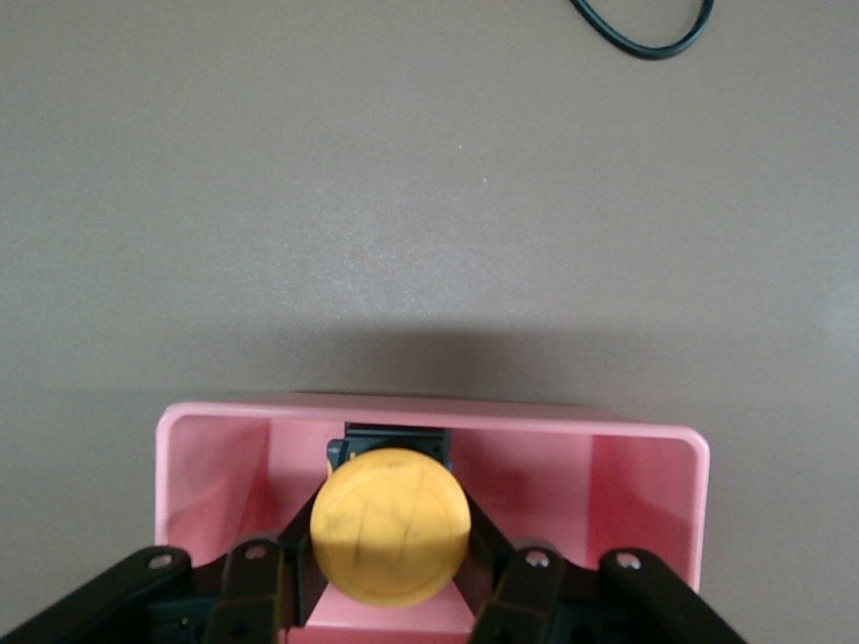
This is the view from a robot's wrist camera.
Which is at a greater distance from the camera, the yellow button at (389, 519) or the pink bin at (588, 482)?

As for the yellow button at (389, 519) and the pink bin at (588, 482), the farther away is the pink bin.

